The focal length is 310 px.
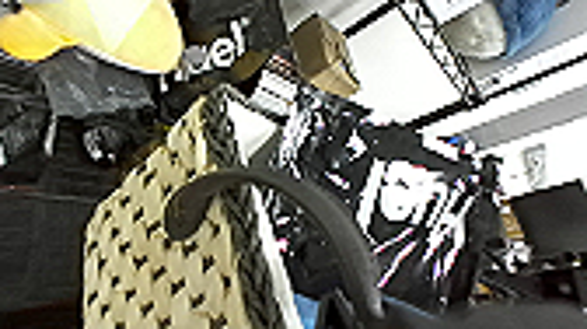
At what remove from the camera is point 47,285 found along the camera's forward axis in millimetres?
814

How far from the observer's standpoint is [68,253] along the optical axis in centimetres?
87.2

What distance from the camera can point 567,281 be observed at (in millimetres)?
371

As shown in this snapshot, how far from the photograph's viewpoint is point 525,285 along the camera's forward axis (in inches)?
15.05

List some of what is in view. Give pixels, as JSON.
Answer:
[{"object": "dark arched handle", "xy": [316, 197]}, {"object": "basket", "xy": [165, 264]}]

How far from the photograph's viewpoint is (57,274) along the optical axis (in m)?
0.838
